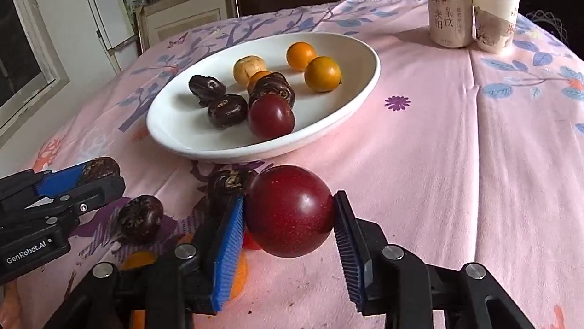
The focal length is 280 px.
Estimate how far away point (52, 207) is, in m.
0.113
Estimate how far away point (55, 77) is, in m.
1.045
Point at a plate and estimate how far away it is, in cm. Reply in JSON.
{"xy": [335, 117], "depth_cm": 20.6}
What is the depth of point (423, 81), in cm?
28.3
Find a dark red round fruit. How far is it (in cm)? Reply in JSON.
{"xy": [289, 216], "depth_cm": 10.7}
